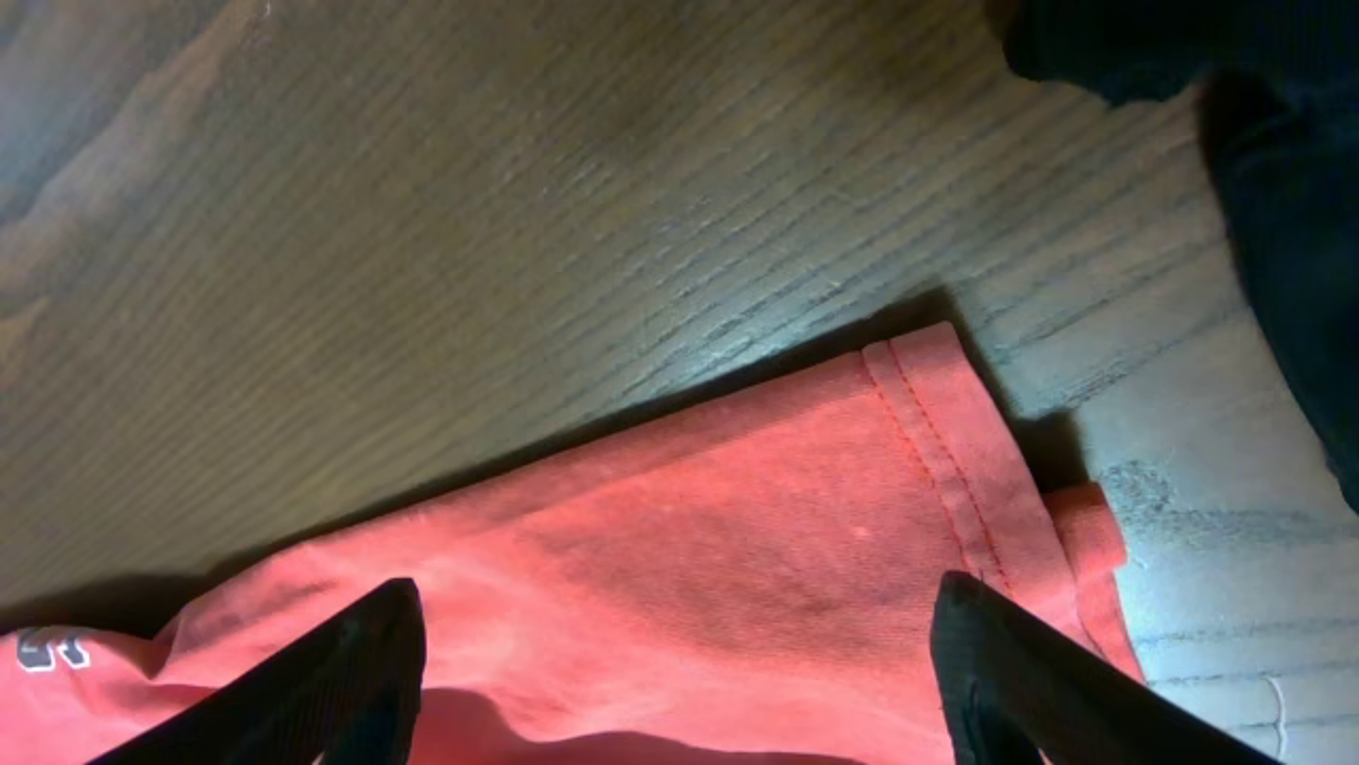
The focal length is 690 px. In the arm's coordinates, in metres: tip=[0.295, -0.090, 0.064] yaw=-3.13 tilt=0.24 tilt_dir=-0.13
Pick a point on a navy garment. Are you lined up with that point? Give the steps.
Navy garment: at (1130, 49)
Spot straight below the gripper: (746, 416)
Gap right in the image ≈ 0.054 m
Gap up in the image ≈ 0.075 m
Image right, in the arm's axes = (cos(yaw), sin(yaw)) = (cos(-3.13), sin(-3.13)) = (-1.000, -0.012)
Image up, in the arm's axes = (-sin(yaw), cos(yaw)) = (0.012, -1.000)
Move = gap right × image right + gap up × image up = 0.054 × (-1.000, -0.012) + 0.075 × (0.012, -1.000) = (-0.053, -0.076) m
Goal = tip + move = (0.295, -0.090) + (-0.053, -0.076) = (0.242, -0.166) m
Length of the move = √((-0.053)² + (-0.076)²) = 0.093 m
Lined up (within 0.02 m)? 0.093 ≥ 0.02, so no
